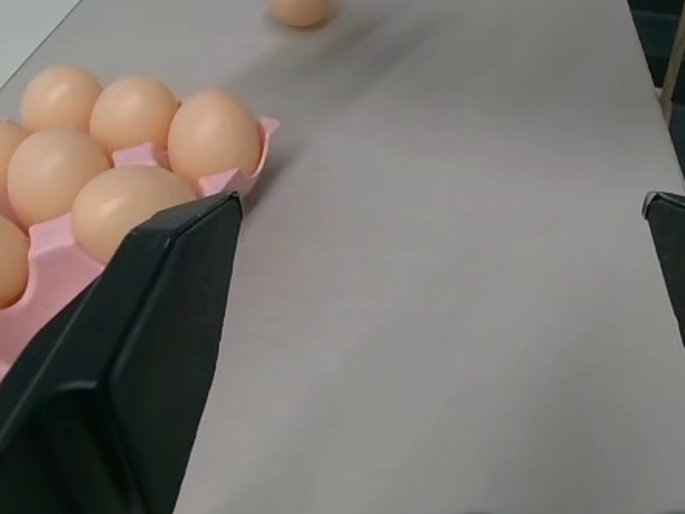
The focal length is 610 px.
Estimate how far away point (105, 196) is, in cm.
22.1
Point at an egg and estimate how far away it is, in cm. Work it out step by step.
Pixel: (124, 196)
Edges: (76, 237), (167, 171)
Size in the image = √((167 − 76)² + (237 − 171)²) = 112 px
Physical size ≈ 4.0 cm
Distance = focal length × physical size / size in the image = 610 × 4.0 / 112 = 21.8 cm
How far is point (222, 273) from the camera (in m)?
0.10
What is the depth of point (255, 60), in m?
0.36
